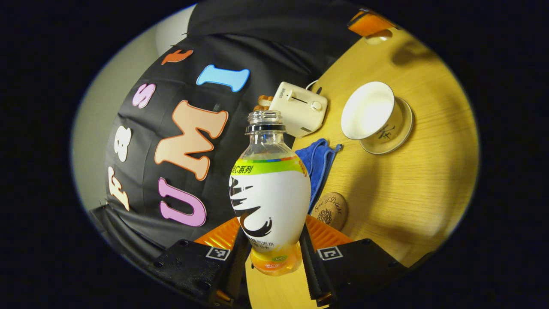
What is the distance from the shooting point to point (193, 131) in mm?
571

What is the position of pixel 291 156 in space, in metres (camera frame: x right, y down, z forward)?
(0.011, -0.001, 0.100)

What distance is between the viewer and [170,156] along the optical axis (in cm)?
53.5

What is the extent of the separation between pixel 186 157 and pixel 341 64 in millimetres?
831

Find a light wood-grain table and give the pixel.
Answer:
[411, 189]

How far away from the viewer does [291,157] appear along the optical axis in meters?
0.099

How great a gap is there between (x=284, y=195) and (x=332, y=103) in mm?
405

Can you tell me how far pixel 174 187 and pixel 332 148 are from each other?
741mm

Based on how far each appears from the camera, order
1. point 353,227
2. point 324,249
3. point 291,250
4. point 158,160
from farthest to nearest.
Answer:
point 158,160 > point 353,227 > point 291,250 > point 324,249

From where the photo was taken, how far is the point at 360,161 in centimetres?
19.2

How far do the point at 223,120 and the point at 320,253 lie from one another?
2.221ft

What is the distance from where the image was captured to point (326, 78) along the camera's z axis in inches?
20.16

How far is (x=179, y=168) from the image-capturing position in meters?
0.560

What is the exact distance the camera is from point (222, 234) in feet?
0.302

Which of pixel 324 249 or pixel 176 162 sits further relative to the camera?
pixel 176 162

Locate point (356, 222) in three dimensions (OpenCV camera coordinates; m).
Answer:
(0.109, 0.101, 0.144)

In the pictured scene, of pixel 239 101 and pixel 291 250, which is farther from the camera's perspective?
pixel 239 101

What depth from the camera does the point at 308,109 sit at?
36.8 cm
